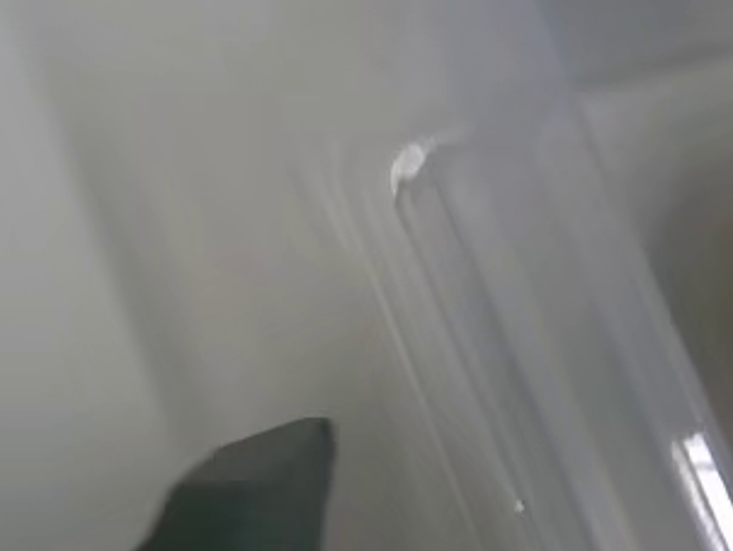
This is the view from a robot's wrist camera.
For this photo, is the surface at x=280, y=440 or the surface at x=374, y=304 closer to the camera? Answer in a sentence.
Looking at the surface at x=280, y=440 and the surface at x=374, y=304, the camera sits closer to the surface at x=280, y=440.
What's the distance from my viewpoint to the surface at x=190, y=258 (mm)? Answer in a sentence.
The range from the camera to the surface at x=190, y=258 is 129 millimeters.
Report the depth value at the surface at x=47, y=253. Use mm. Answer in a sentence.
The surface at x=47, y=253 has a depth from the camera of 127 millimeters.
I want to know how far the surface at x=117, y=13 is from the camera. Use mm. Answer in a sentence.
Along the camera's viewing axis, the surface at x=117, y=13 is 139 millimeters out.
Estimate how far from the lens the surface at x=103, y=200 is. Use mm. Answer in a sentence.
In this image, the depth of the surface at x=103, y=200 is roughly 130 millimeters.
